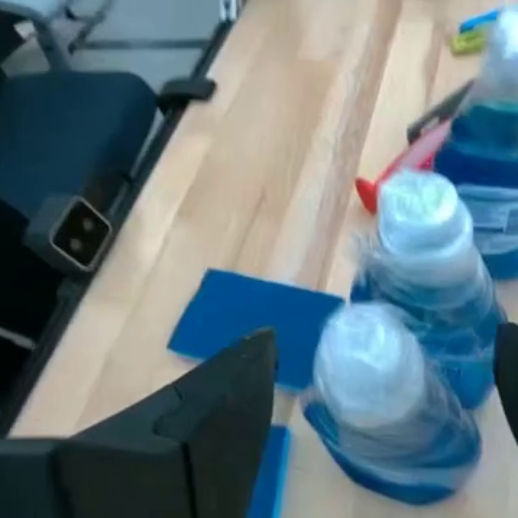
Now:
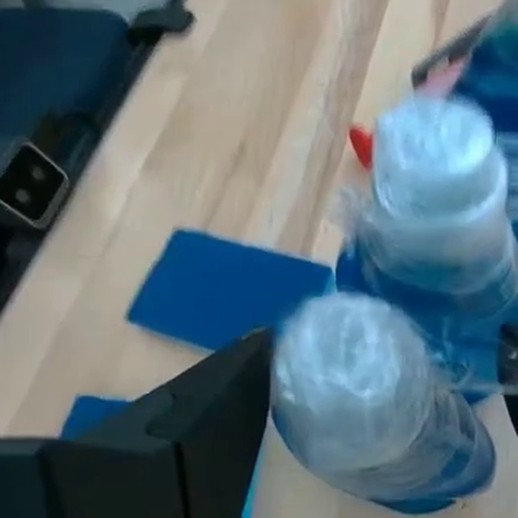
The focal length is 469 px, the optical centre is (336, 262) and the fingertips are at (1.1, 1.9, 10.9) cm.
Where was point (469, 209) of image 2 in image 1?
[446, 247]
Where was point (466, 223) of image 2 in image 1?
[445, 257]
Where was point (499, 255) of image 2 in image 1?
[473, 280]
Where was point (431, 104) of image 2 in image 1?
[416, 177]
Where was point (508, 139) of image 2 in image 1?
[484, 190]
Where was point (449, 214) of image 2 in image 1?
[432, 251]
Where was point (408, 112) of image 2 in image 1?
[400, 182]
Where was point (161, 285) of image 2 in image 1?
[196, 318]
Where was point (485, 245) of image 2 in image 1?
[461, 272]
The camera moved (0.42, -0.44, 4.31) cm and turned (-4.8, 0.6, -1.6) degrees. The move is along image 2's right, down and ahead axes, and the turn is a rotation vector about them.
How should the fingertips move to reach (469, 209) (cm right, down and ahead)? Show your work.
Match in image 1: (446, 247)
Lens distortion: small
Without the rotation = (446, 247) rotated by (4.8, -0.6, 1.6) degrees = (442, 211)
Disparity in x = 442 - 469 = -27 px
Pixels from centre = 442 - 336 = 106 px
Depth = (focal length * move right - pixels from centre * move ahead) / disparity = (469 * 0.42 - 106 * 4.31) / (-27) = (196.98 - 456.86) / (-27) = -259.88 / (-27) = 9.6 cm
Right of the camera = (x - centre x) * depth / focal length = (469 - 336) * 9.6 / 469 = 2.7 cm
Down from the camera = (y - centre y) * depth / focal length = (209 - 262) * 9.6 / 469 = -1.1 cm
From the fingertips = (right, down, depth) - fingertips = (2.7, -1.1, 9.6) - (1.1, 1.9, 10.9) = (1.6, -3.0, -1.3) cm
If I closed now, would that point be between the fingertips? no
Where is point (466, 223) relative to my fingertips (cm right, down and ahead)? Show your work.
Match in image 1: (445, 257)
Lens distortion: small
Without the rotation = (445, 257) rotated by (4.8, -0.6, 1.6) degrees = (441, 221)
Disparity in x = 441 - 466 = -25 px
Pixels from centre = 441 - 336 = 105 px
Depth = (focal length * move right - pixels from centre * move ahead) / disparity = (469 * 0.42 - 105 * 4.31) / (-25) = (196.98 - 452.55) / (-25) = -255.57 / (-25) = 10.2 cm
Right of the camera = (x - centre x) * depth / focal length = (466 - 336) * 10.2 / 469 = 2.8 cm
Down from the camera = (y - centre y) * depth / focal length = (223 - 262) * 10.2 / 469 = -0.8 cm
From the fingertips = (right, down, depth) - fingertips = (2.8, -0.8, 10.2) - (1.1, 1.9, 10.9) = (1.7, -2.7, -0.7) cm
If I closed now, would that point be between the fingertips? no
